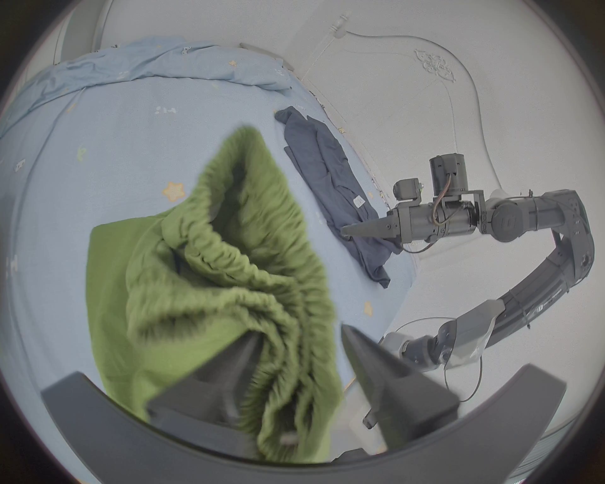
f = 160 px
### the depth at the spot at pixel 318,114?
Around 657 millimeters

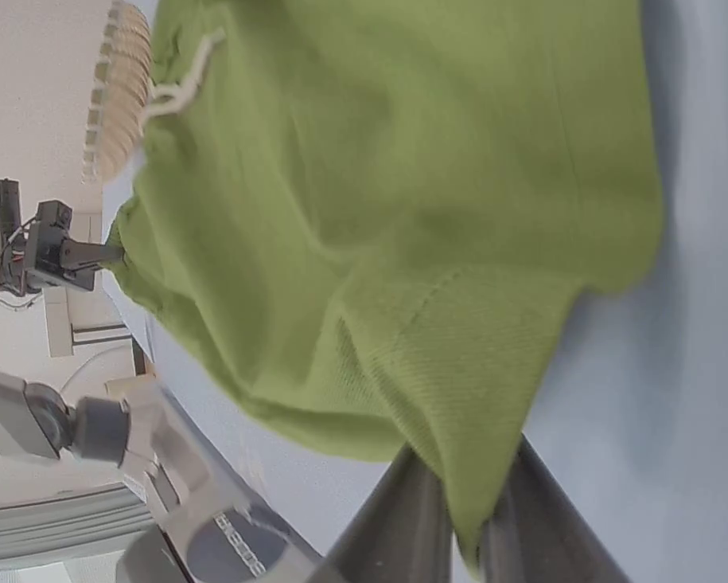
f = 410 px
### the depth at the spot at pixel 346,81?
Around 151 millimeters

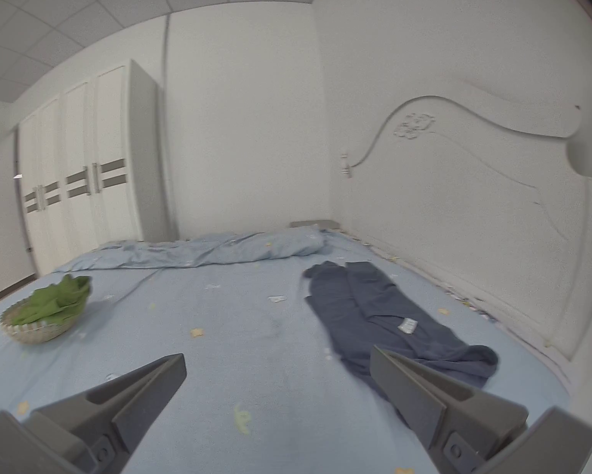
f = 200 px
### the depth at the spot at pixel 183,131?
Around 1597 millimeters

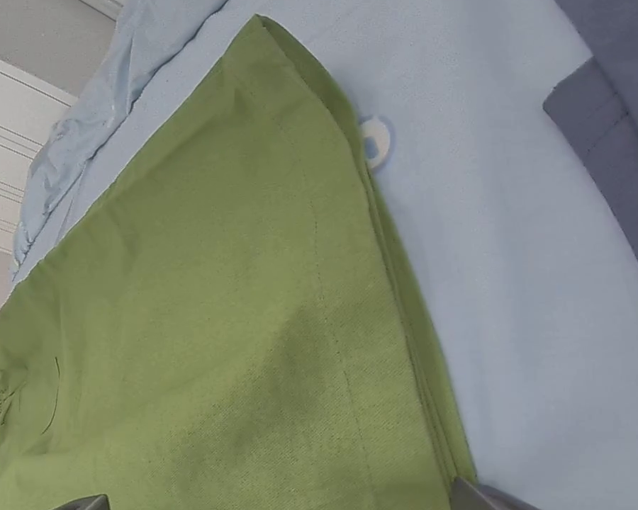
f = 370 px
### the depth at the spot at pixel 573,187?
Around 89 millimeters

